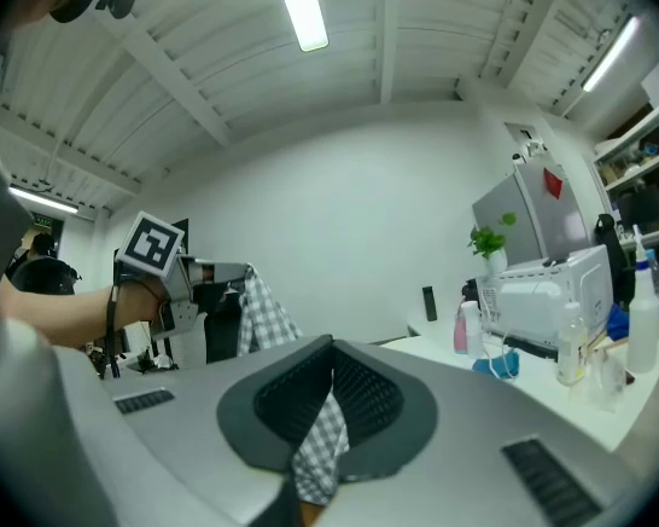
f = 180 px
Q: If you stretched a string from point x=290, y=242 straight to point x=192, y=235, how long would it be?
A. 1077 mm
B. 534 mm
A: A.
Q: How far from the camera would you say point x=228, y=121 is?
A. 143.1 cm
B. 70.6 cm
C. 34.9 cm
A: A.
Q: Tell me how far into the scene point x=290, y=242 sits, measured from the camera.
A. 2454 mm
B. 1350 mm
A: B.
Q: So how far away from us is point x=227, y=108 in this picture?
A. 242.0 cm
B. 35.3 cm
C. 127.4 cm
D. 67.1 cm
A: C.
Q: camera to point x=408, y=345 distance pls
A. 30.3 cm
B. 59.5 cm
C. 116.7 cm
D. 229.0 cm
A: B.
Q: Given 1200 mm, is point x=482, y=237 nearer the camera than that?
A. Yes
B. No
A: A.
